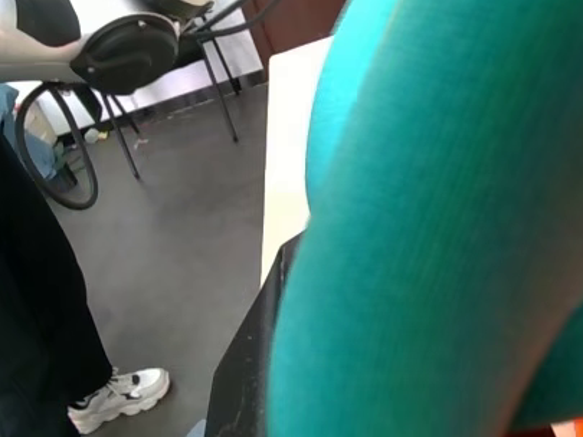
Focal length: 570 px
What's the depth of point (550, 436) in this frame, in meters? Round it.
Around 0.06 m.
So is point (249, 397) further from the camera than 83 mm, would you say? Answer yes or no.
no
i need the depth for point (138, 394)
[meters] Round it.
Somewhere near 1.17 m.
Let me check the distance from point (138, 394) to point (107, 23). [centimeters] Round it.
It's about 98 cm.
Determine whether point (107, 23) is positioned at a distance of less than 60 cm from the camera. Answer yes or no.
yes
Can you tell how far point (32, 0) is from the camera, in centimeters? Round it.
I'd estimate 32 cm.
